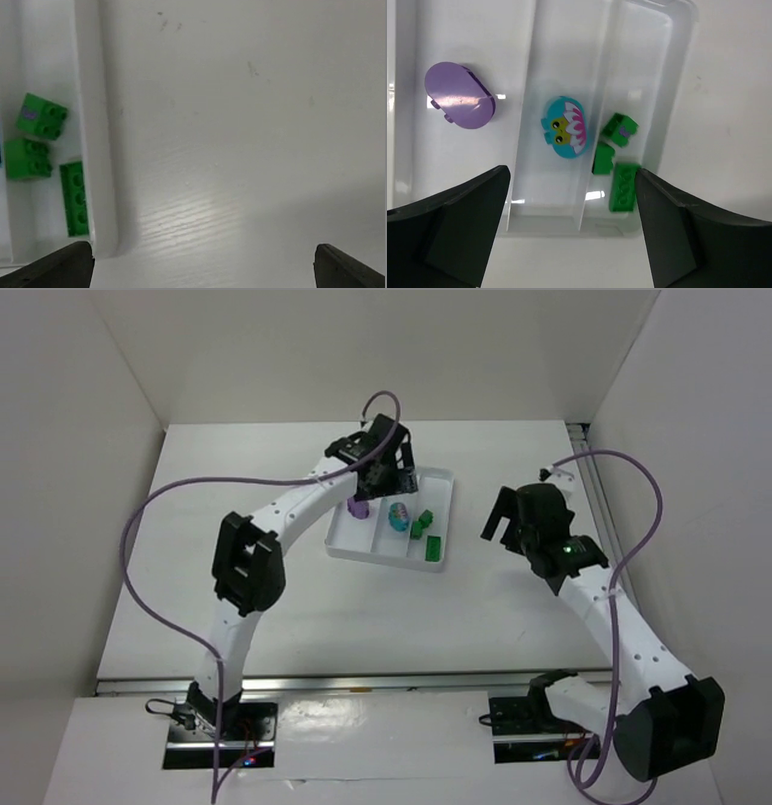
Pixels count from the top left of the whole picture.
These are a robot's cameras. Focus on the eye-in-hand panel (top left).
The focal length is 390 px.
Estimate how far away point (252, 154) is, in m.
0.312
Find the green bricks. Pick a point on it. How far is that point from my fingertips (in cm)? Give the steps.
Where the fingertips would meet: at (201, 252), depth ~ 14.9 cm
Green bricks: at (29, 157), depth ~ 32.1 cm
Forward = object depth - fingertip depth = 32.1 - 14.9 = 17.2 cm
Right of the fingertips ~ -15.0 cm
Down from the fingertips ~ -5.7 cm
Straight-line distance = sqrt(forward**2 + right**2 + down**2) = sqrt(17.2**2 + (-15.0)**2 + (-5.7)**2) = 23.5 cm
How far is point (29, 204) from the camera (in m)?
0.346
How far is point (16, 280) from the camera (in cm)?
10.2
